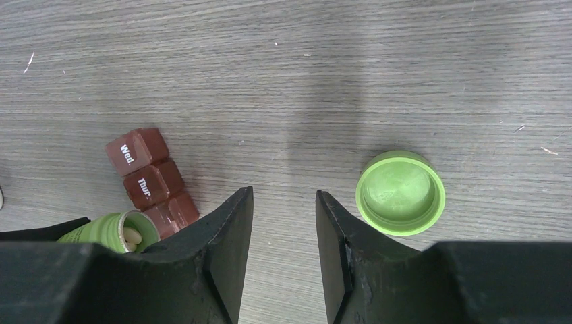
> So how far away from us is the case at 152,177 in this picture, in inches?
8.6
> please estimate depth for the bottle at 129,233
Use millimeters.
203
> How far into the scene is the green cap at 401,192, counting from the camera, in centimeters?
18.0
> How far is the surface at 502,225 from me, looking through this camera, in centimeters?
17.0
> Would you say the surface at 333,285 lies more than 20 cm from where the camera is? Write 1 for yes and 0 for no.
0
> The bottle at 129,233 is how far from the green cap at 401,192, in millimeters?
186
